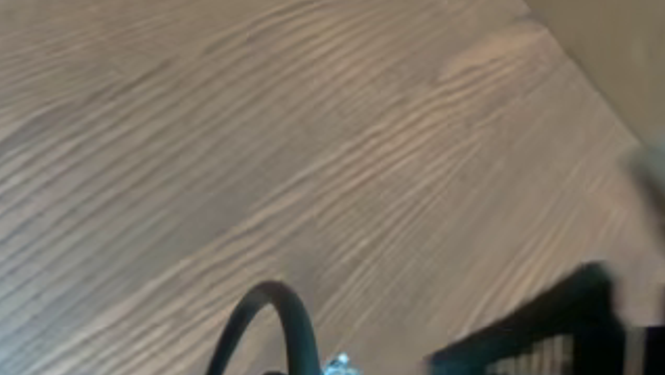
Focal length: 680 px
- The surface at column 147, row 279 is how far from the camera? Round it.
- About 39 centimetres.
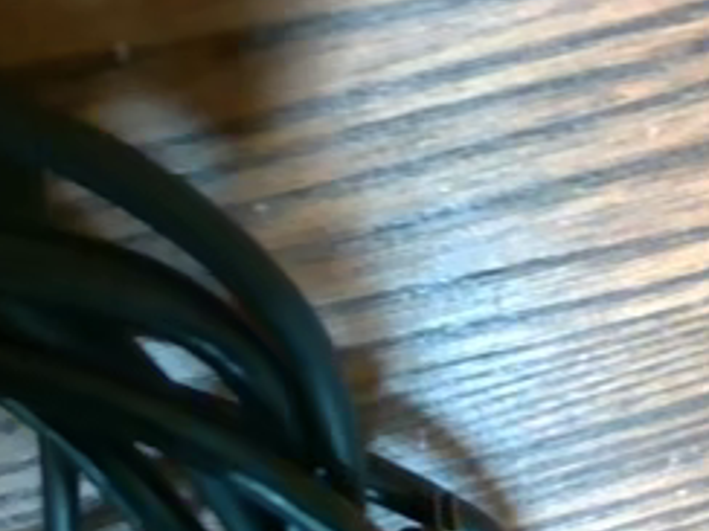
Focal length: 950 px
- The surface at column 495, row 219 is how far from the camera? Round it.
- About 10 centimetres.
